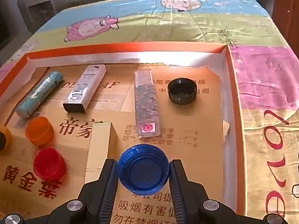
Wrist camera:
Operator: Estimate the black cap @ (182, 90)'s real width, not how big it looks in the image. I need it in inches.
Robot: Something like 1.2 inches.
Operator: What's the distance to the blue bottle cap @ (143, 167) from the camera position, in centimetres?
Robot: About 12.3 centimetres from the camera.
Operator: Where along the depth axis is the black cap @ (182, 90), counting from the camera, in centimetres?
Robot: 21.0 centimetres, roughly.
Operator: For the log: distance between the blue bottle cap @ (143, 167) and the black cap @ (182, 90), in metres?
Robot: Just about 0.110 metres.
